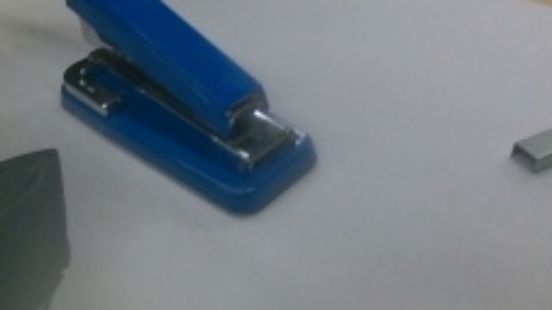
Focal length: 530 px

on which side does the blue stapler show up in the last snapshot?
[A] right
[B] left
[B] left
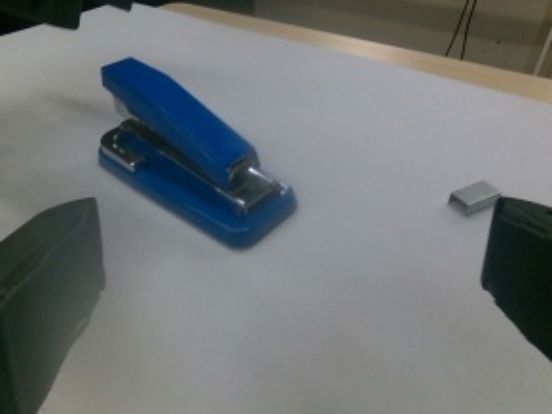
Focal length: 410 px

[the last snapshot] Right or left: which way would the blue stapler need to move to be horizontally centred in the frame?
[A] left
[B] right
[B] right
